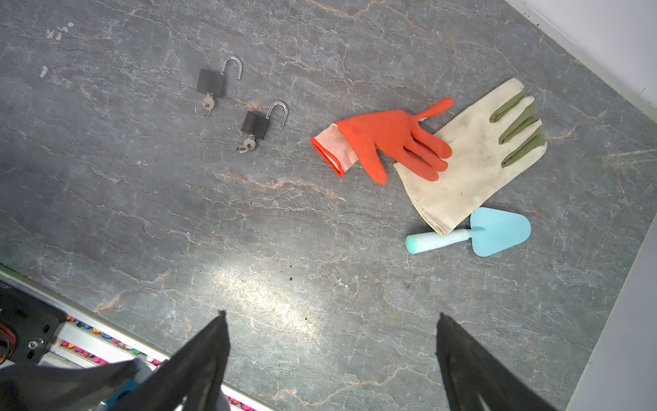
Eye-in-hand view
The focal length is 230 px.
Prompt: Find the depth of the red glove at pixel (x=387, y=139). (in centimeters) Return JSON.
Response: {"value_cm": 32.8}

Prompt: Find the depth of the point at (x=231, y=312). (in centimeters) Return JSON.
Response: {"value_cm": 33.1}

Prompt: Find the depth of the black locks at pixel (x=255, y=125). (in centimeters) Return JSON.
Response: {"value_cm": 32.5}

Prompt: Find the depth of the point at (x=197, y=390). (in centimeters) Return JSON.
Response: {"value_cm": 8.0}

